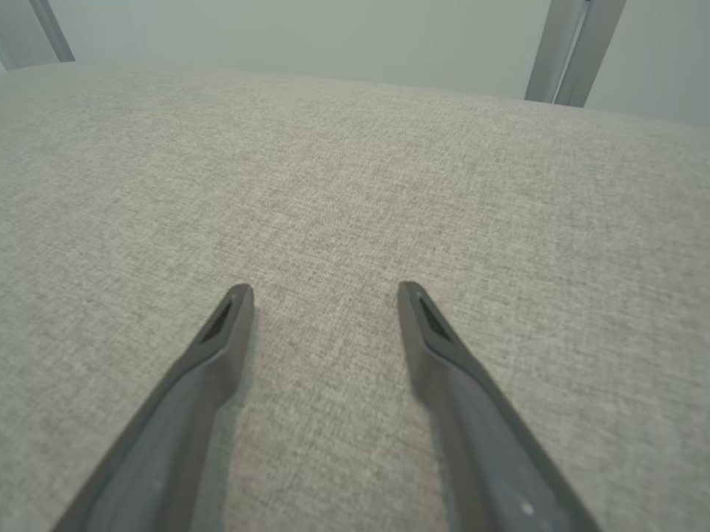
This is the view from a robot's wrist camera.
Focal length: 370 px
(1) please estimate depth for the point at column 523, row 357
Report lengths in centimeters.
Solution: 9.7 cm, roughly.
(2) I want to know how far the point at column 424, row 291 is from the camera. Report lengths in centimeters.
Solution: It's 10.1 cm away.
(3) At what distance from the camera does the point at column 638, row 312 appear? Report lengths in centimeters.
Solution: 10.7 cm, roughly.
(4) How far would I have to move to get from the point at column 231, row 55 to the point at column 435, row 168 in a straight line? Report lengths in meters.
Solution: 0.604 m
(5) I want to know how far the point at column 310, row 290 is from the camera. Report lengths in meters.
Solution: Depth: 0.112 m.
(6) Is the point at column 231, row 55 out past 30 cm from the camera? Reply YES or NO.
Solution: YES.
